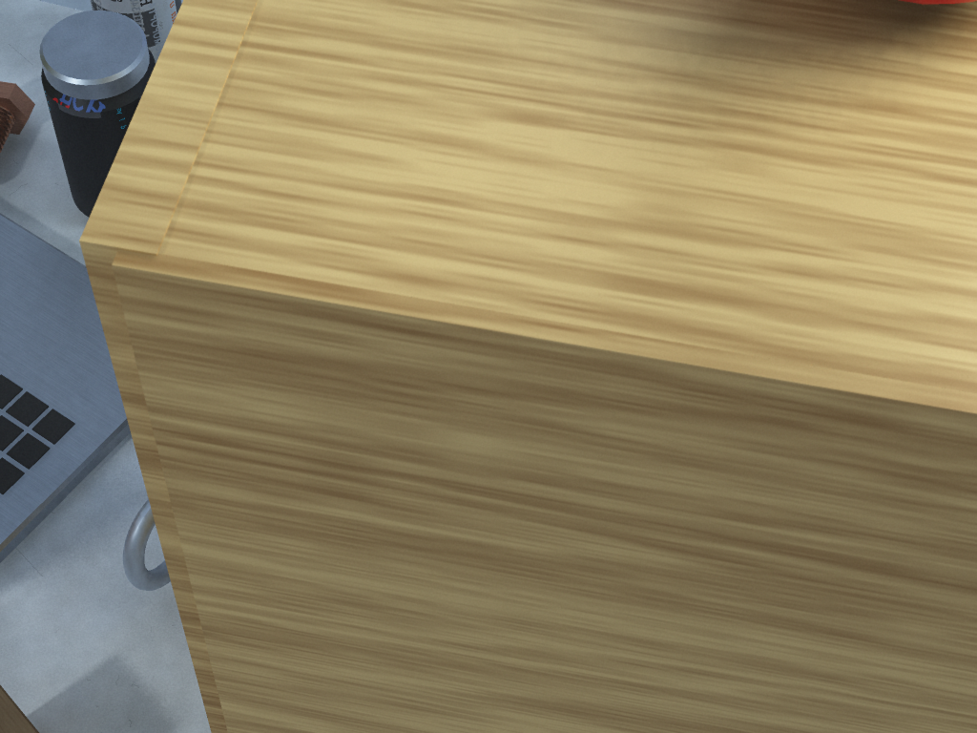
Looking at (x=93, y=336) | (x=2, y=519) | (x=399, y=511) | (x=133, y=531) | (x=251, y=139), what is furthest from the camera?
(x=93, y=336)

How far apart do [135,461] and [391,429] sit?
0.61m

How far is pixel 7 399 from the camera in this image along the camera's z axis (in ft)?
2.94

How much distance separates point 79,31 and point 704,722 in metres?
0.65

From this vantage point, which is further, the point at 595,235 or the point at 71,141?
the point at 71,141

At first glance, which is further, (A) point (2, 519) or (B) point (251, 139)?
(A) point (2, 519)

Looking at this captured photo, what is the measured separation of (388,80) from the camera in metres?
0.31

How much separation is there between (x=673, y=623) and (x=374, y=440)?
0.08 metres

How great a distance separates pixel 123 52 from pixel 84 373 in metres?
0.17

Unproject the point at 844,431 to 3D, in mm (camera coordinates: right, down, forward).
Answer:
(60, 11, 281)

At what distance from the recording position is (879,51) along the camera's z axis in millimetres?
317

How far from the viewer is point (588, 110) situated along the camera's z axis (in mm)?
306

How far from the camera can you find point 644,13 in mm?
321

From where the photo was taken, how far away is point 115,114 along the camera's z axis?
905 mm

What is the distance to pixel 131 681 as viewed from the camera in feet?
2.69

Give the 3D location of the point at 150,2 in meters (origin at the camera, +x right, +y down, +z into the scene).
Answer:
(-0.197, -0.212, 0.972)

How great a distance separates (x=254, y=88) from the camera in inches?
12.07
